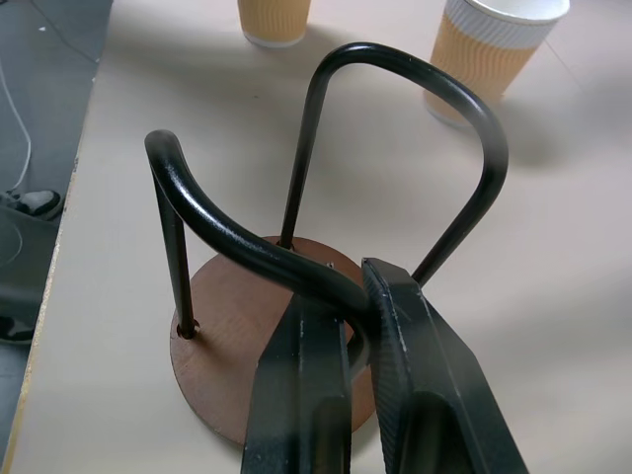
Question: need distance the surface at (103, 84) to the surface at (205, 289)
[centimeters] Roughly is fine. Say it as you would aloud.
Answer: eighteen centimetres

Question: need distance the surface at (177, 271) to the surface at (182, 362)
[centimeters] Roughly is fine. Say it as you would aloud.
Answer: seven centimetres

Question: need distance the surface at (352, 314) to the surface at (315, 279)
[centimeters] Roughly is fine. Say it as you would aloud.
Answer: one centimetre

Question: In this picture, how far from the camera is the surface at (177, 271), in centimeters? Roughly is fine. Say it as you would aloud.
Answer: twelve centimetres

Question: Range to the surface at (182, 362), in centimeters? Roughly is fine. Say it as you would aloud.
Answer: seventeen centimetres

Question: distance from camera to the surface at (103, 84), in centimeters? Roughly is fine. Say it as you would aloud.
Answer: twenty-seven centimetres

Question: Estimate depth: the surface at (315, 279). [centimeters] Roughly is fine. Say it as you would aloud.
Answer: seven centimetres

